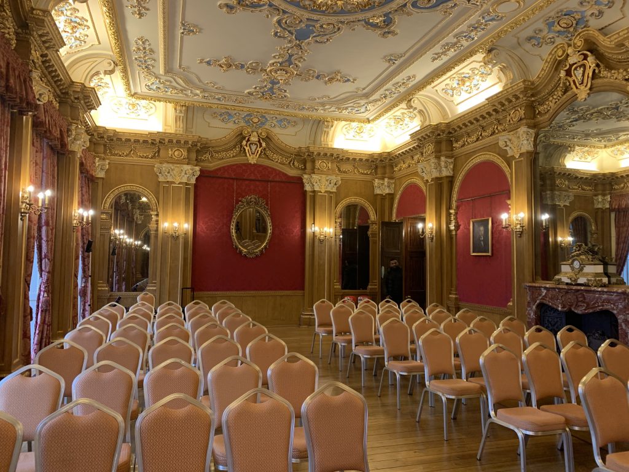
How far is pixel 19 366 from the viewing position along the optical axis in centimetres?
565

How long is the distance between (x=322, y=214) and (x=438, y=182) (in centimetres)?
332

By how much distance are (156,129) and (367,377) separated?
26.6 ft

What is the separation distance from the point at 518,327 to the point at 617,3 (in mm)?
4406

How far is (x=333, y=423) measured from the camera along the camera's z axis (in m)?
2.80

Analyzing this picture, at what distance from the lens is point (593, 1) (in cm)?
618

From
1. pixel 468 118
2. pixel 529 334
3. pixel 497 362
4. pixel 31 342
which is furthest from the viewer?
pixel 468 118

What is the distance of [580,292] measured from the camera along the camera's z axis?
270 inches

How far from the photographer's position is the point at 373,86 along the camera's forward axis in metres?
9.60

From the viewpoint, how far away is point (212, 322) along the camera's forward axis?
5.81 meters

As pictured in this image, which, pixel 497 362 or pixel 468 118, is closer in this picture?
pixel 497 362

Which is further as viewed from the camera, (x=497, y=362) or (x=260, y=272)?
(x=260, y=272)

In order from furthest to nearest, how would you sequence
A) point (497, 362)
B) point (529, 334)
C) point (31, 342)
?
point (31, 342)
point (529, 334)
point (497, 362)

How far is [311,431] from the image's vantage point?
2775 millimetres

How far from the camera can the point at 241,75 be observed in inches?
362

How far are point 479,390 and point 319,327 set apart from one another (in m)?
4.12

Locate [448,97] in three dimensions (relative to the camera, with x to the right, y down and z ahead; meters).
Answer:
(2.85, -2.95, 10.03)

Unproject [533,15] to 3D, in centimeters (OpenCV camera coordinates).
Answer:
(303, -304, 652)

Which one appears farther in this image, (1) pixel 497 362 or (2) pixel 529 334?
(2) pixel 529 334

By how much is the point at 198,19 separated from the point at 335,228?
22.8 ft

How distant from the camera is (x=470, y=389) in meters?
4.60

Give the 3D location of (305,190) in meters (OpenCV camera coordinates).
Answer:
(-0.24, -1.22, 12.70)

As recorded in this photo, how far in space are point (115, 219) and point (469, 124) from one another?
8913 mm
